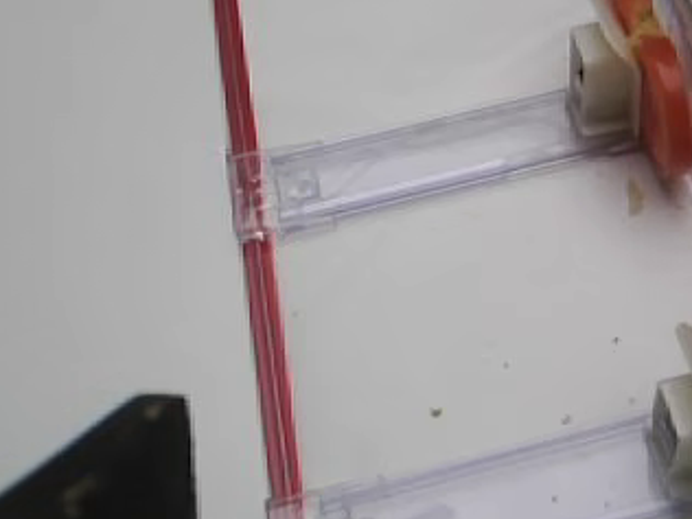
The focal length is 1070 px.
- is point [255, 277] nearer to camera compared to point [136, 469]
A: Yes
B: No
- B
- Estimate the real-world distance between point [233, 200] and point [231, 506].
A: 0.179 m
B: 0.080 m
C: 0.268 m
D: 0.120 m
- D
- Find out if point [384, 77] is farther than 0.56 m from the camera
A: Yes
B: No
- B
